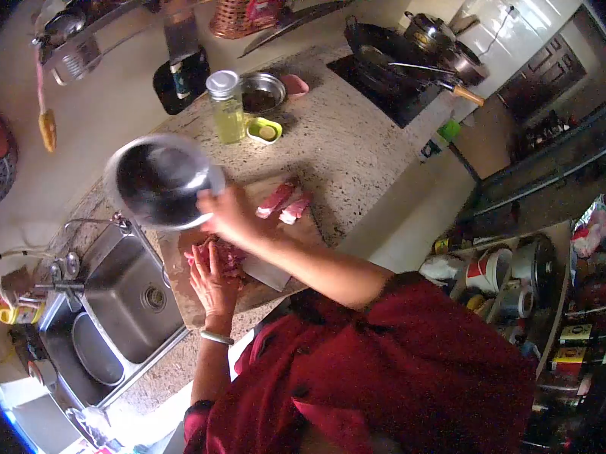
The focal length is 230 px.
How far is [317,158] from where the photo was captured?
25.09 inches

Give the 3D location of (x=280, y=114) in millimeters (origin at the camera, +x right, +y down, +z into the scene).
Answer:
(-68, -338, 645)

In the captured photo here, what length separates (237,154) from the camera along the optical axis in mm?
603

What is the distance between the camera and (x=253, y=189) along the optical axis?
545mm

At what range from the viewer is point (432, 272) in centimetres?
114.4

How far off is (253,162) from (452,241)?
1219 millimetres

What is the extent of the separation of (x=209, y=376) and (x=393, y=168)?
72.1 cm

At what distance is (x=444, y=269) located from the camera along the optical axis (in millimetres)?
1062

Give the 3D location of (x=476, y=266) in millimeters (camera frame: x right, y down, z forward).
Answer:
(804, 193, 857)

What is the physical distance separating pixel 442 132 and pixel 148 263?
1856mm

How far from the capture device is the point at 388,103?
2.376 ft

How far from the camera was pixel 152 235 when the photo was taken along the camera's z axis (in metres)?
0.52

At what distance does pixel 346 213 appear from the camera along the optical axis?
61.8 centimetres

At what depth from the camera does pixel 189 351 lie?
1.564 ft

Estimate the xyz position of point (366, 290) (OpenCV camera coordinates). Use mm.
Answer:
(88, 88, 306)
